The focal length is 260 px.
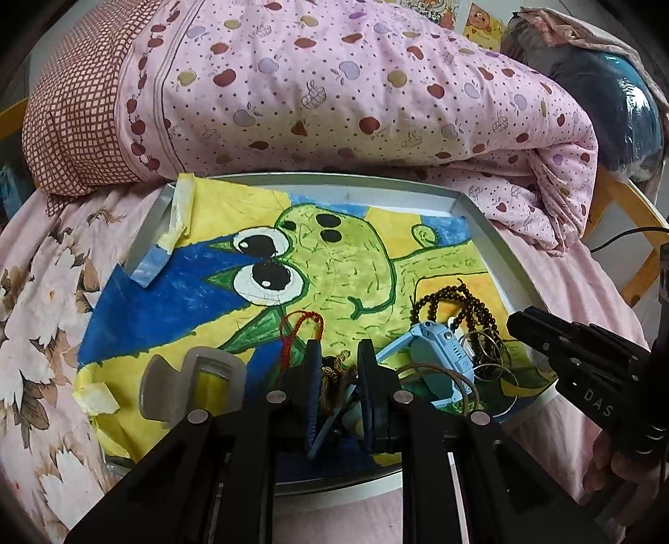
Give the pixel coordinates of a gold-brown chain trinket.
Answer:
[333, 370]

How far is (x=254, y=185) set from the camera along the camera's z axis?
0.234 m

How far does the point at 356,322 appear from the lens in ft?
0.609

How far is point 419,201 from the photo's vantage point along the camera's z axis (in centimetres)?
28.9

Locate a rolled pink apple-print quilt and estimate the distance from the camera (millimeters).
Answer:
[335, 92], 175 millimeters

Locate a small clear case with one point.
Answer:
(209, 377)

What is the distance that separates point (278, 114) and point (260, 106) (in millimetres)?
19

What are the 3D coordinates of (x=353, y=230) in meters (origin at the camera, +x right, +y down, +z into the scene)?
(0.017, -0.050, 0.248)

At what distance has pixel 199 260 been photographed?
19.3cm

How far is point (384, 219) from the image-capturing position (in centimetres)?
26.8

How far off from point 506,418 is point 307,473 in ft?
0.409

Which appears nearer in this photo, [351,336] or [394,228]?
[351,336]

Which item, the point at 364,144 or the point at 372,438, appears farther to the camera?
the point at 364,144

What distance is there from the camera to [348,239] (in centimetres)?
23.9

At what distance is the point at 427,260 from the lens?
0.241 meters

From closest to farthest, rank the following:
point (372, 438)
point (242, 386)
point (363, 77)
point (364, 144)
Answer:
point (372, 438)
point (242, 386)
point (363, 77)
point (364, 144)

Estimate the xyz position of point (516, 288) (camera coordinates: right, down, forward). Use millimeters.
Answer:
(191, 7, 224)

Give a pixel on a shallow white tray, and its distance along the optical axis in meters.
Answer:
(481, 218), 0.268 meters

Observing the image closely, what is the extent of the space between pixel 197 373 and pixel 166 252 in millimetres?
118

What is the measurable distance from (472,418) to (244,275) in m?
0.179

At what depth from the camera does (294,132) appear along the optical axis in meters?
0.210
